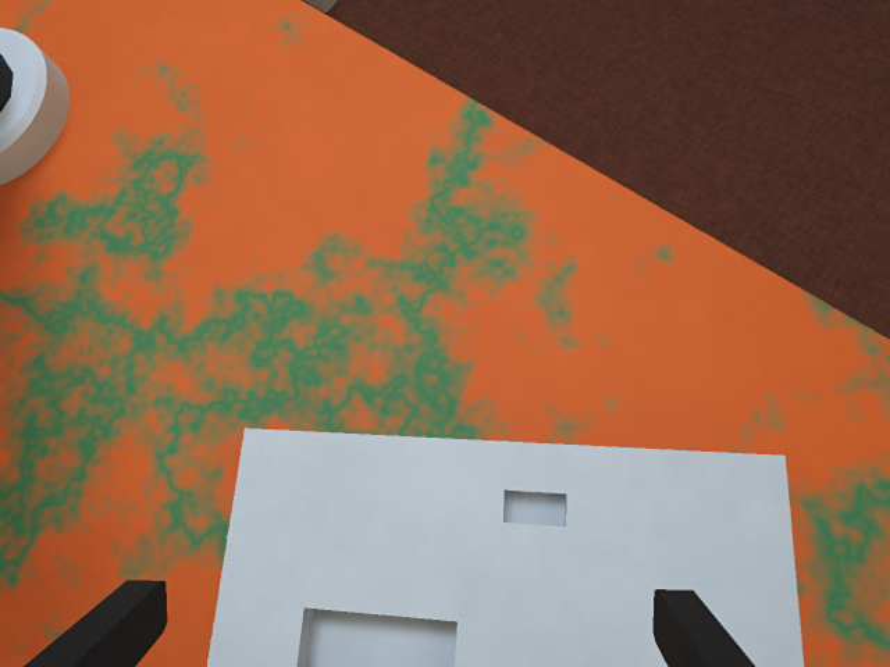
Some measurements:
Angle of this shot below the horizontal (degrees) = 71
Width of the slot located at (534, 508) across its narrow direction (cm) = 1
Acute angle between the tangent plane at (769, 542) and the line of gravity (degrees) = 90
